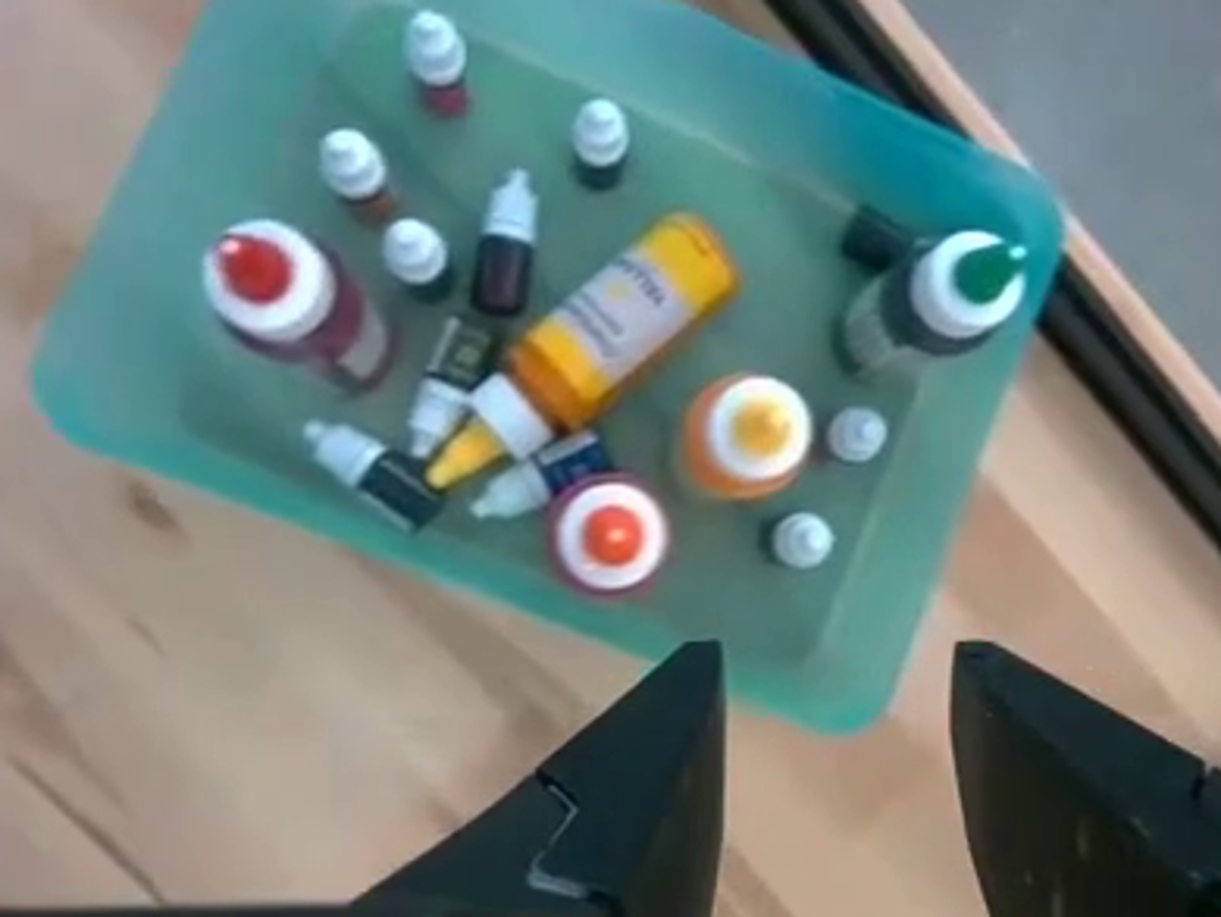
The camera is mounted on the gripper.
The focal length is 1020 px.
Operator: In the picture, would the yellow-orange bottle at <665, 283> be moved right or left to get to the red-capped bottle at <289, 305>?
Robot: Left
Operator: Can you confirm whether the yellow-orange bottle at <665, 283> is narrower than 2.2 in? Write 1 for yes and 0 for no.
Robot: 1
